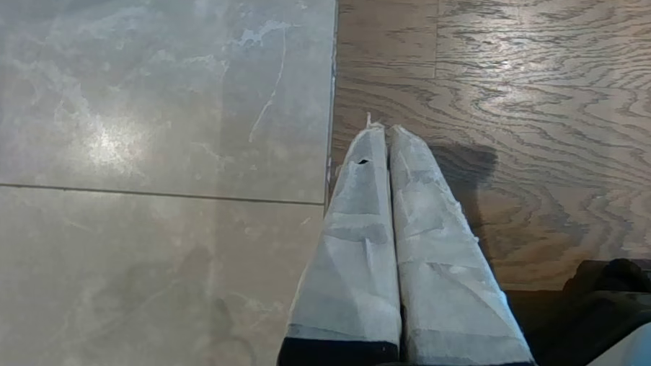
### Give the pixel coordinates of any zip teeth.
This photo doesn't show any zip teeth.

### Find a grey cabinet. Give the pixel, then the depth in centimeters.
No grey cabinet in view, so I can't say.

### Report the depth value at the grey tiles at (x=104, y=144).
62.2 centimeters or so.

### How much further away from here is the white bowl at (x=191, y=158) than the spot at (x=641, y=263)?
I don't see a white bowl.

